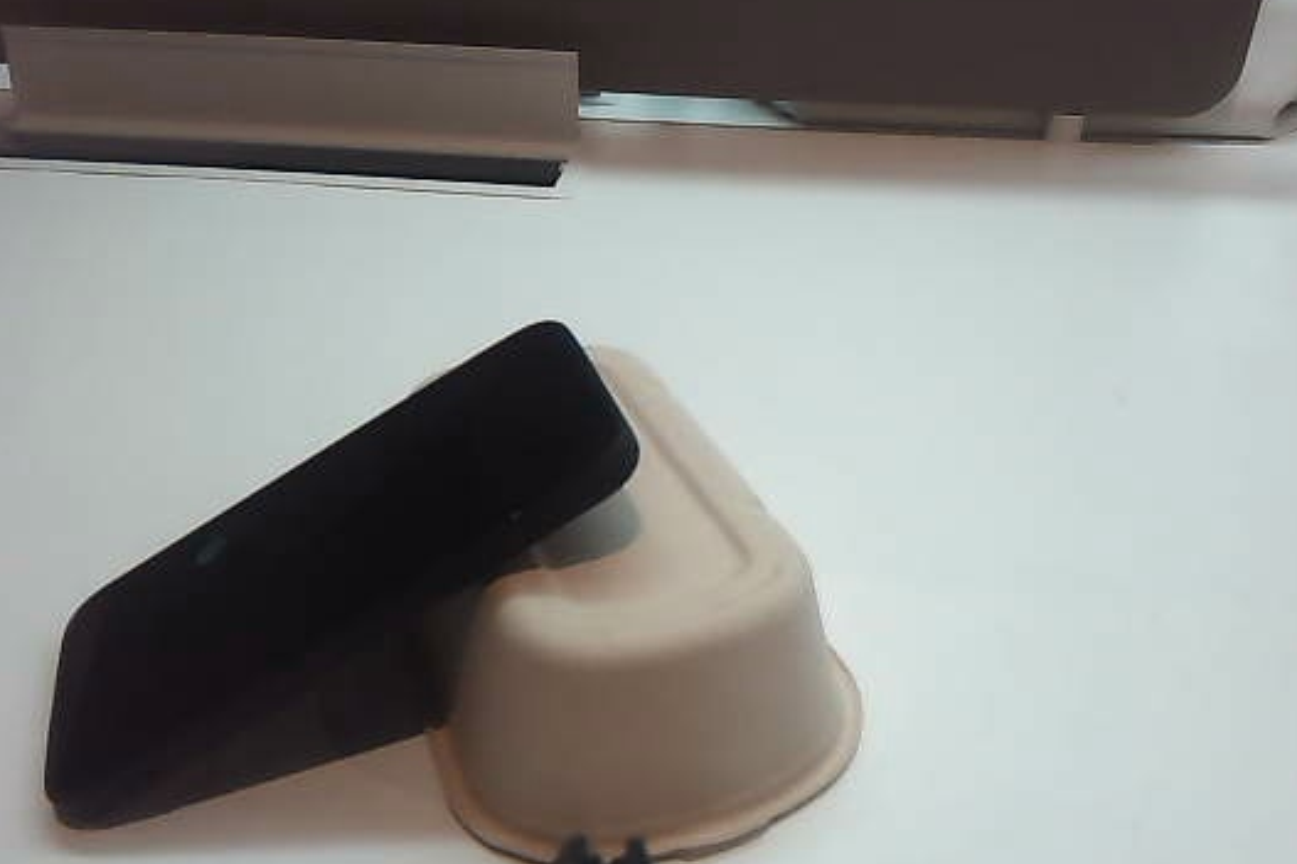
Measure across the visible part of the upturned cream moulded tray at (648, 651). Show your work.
Physical size ≈ 10.4 cm
Edge pixels: (508, 574), (856, 754)
Size in pixels = √((856 - 508)² + (754 - 574)²) = 392 px
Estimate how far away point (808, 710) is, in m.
0.29
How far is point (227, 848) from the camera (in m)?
0.27
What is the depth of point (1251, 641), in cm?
33.8
